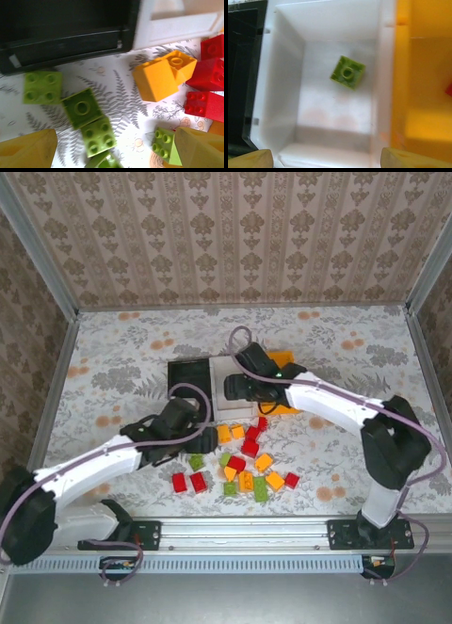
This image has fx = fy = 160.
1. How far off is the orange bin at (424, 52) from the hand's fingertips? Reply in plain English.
Something like 17.1 cm.
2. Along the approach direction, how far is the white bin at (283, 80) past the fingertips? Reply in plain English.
Around 9.6 cm to go.
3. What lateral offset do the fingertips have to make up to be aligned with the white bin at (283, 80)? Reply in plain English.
Approximately 4.6 cm left.
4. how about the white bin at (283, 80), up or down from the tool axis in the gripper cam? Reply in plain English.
Up, as the camera sees it.
